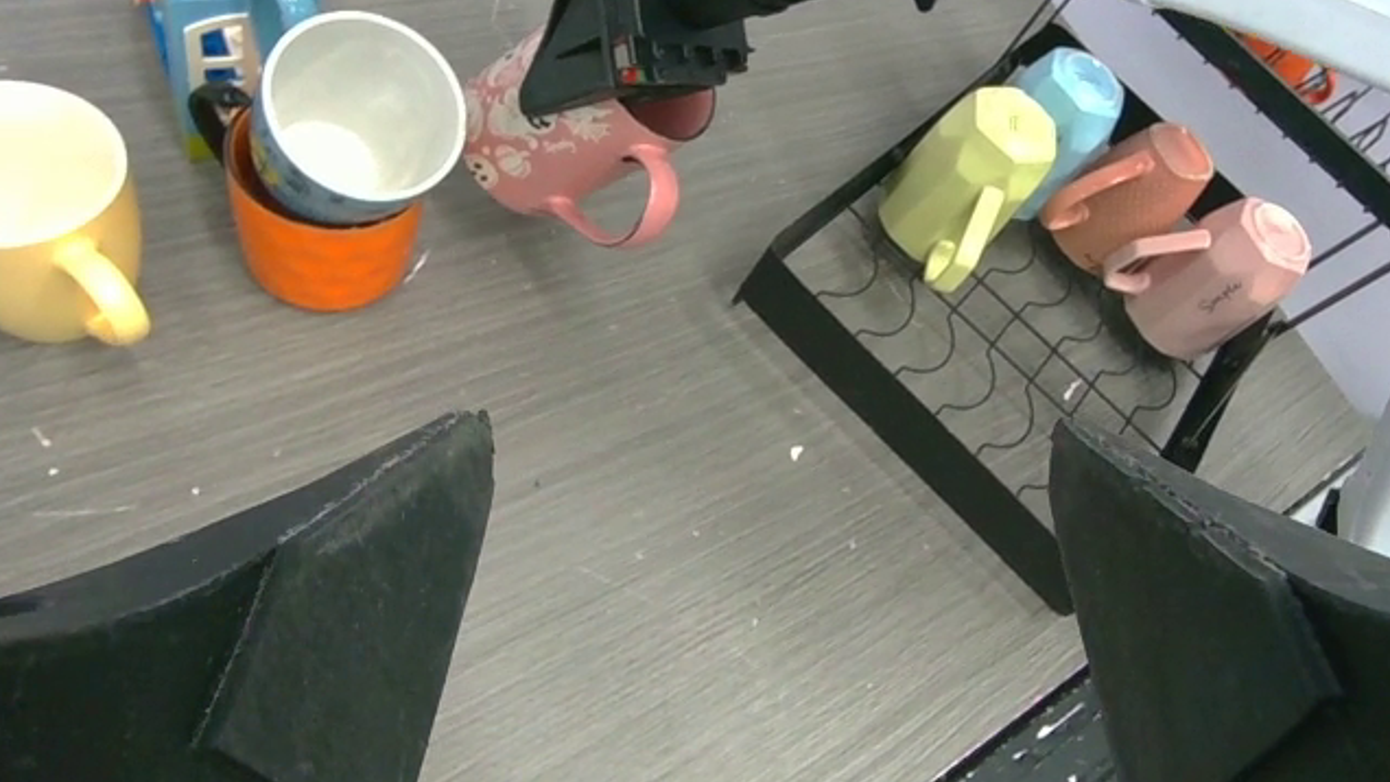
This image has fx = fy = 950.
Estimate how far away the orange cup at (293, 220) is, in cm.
44.1
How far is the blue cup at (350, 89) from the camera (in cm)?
37.5
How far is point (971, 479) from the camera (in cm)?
53.3
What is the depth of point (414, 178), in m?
0.407
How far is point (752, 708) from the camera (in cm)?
48.1
